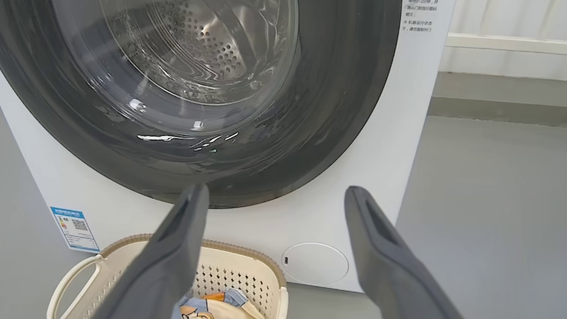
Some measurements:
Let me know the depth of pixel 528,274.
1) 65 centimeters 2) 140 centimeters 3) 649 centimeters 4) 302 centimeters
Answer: 1)
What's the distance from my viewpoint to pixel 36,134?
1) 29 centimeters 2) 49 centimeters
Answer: 2)
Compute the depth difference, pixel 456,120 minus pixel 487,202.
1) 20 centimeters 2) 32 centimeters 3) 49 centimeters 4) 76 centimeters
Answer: 2)
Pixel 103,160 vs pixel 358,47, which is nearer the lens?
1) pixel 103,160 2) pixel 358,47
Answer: 2)
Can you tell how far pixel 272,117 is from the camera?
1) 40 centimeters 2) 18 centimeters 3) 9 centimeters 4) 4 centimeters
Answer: 1)
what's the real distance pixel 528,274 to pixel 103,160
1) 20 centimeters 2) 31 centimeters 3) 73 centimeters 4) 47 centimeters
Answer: 3)
